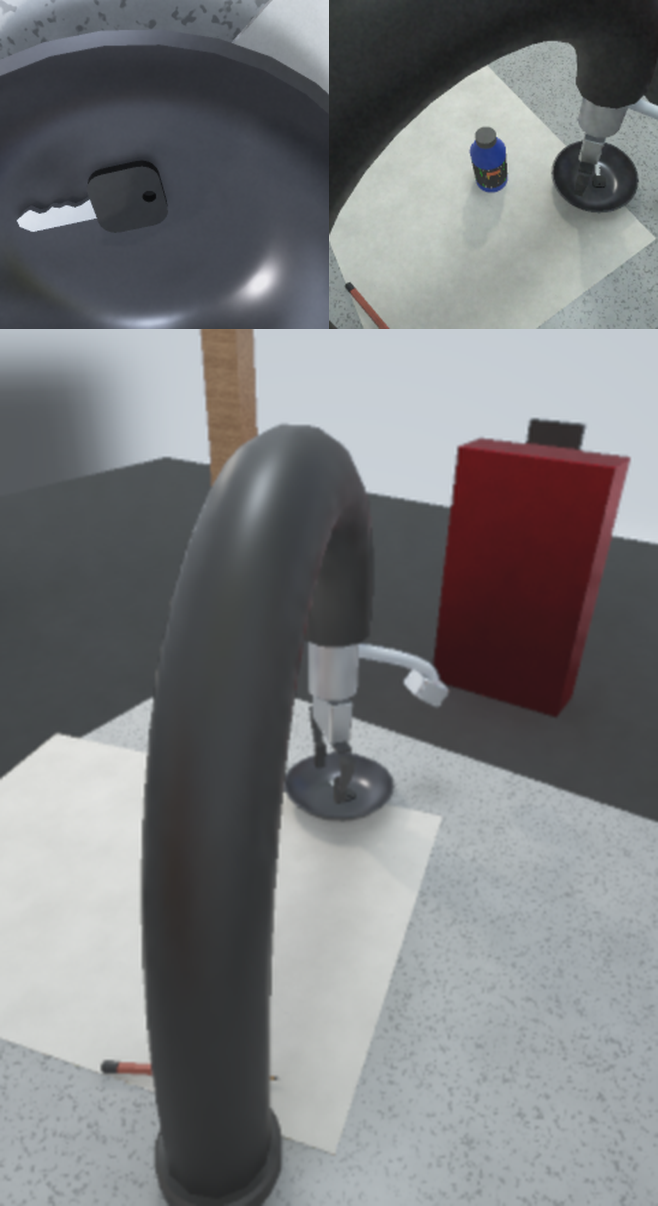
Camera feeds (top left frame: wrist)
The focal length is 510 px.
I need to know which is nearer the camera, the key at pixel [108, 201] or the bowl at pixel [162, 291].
the key
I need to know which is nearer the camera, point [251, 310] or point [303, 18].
point [303, 18]
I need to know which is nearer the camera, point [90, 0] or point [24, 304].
point [90, 0]
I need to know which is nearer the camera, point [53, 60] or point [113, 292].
point [53, 60]
